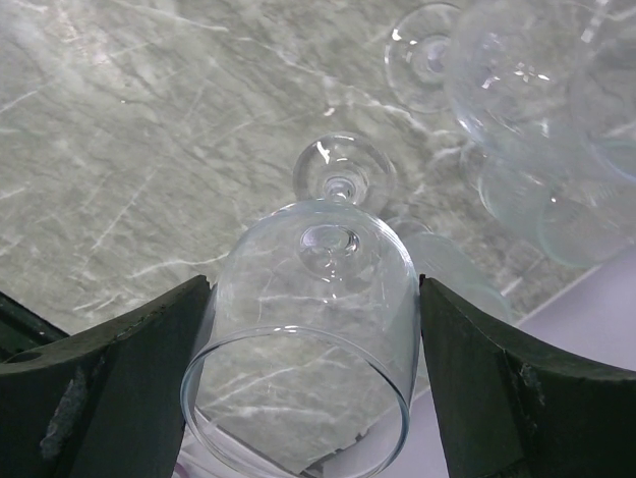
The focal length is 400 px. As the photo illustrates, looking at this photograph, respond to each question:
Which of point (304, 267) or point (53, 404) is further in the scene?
point (304, 267)

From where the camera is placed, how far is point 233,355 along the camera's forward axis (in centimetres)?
35.2

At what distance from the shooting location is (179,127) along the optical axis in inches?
10.87

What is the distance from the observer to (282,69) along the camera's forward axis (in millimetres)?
266

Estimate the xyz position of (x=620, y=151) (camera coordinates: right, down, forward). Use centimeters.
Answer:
(23.8, -6.9, 30.6)

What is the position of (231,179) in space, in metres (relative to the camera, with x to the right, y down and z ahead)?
(-0.063, -0.043, 0.294)

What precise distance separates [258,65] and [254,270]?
169 mm

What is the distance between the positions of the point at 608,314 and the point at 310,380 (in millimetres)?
279

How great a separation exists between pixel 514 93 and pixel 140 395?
29.9cm

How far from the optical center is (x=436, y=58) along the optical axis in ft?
0.89

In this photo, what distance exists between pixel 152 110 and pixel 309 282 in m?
0.19

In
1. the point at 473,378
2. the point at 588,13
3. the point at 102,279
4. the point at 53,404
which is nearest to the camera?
the point at 53,404

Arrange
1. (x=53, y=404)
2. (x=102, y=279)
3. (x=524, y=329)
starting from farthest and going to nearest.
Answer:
(x=524, y=329) > (x=102, y=279) > (x=53, y=404)

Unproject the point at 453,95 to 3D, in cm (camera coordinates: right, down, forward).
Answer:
(9.6, -10.2, 28.1)

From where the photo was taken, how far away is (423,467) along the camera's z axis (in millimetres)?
390

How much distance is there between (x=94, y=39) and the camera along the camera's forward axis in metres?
0.25

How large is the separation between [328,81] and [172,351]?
0.713 ft

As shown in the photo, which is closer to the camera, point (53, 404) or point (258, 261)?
point (53, 404)

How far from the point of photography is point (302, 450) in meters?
0.41

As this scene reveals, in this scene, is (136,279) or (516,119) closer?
(516,119)

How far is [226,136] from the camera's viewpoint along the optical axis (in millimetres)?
281

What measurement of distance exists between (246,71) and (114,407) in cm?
23.4

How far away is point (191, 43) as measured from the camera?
256mm
